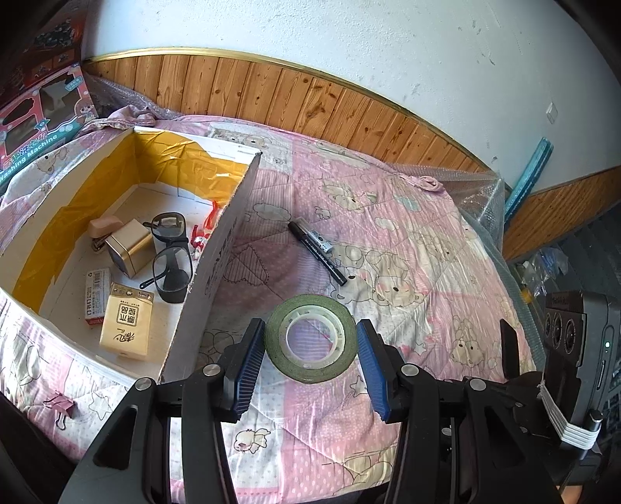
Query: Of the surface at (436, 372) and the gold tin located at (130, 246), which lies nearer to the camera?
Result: The gold tin located at (130, 246).
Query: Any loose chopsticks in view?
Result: No.
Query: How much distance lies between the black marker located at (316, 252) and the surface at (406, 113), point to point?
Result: Approximately 606 millimeters.
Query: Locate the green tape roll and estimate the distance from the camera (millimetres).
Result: (311, 310), 129 millimeters
